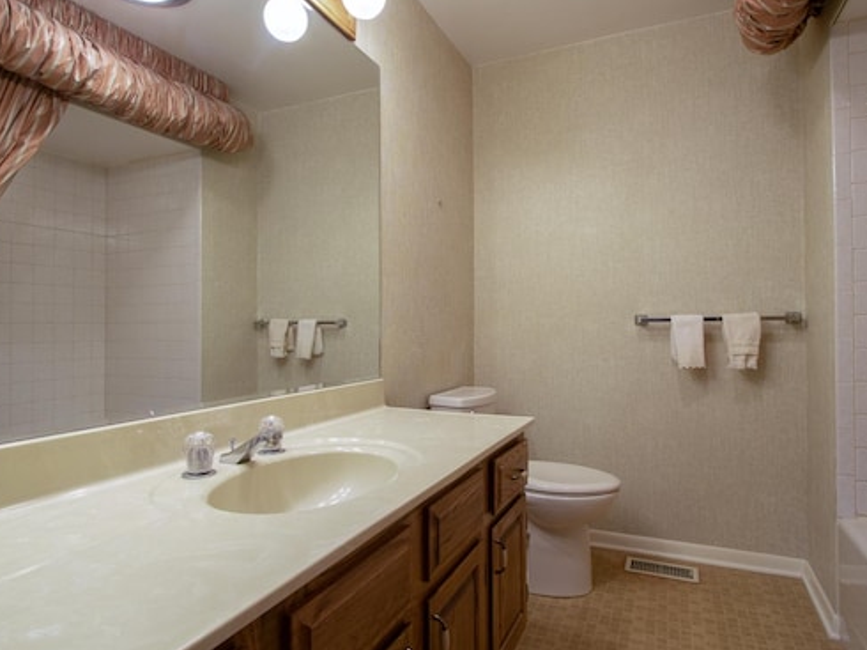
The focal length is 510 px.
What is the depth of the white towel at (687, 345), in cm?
214.3
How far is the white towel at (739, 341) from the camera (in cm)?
204.9
